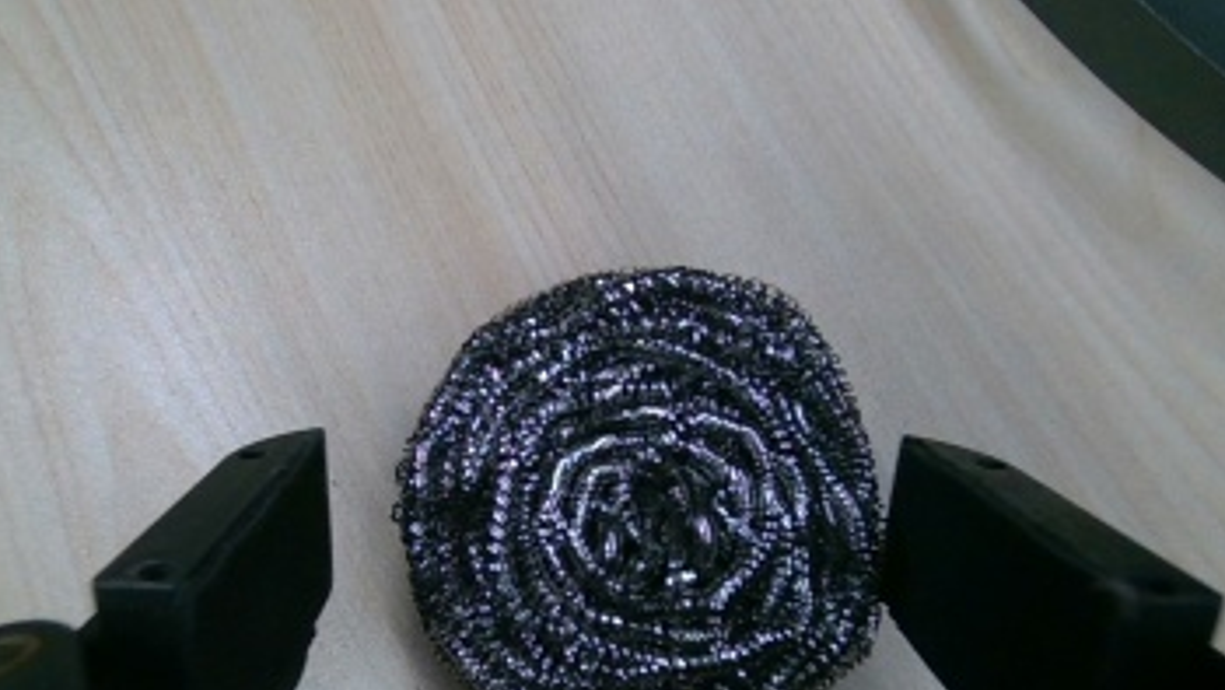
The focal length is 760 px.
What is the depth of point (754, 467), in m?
0.085
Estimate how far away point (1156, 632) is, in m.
0.060
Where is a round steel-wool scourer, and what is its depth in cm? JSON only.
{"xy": [642, 516], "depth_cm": 8.5}
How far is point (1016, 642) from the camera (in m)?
0.071
